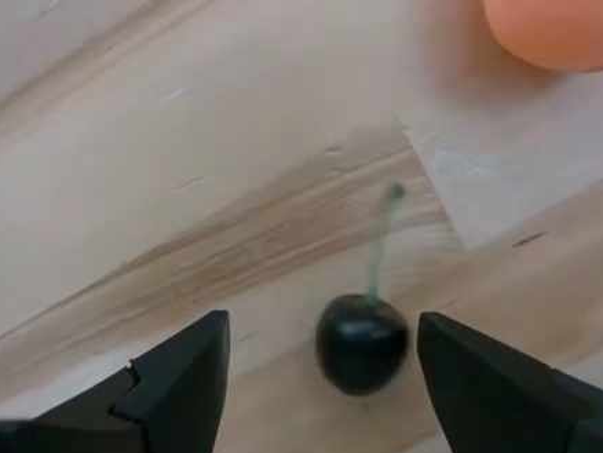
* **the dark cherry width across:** 28 millimetres.
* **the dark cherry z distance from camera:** 135 millimetres.
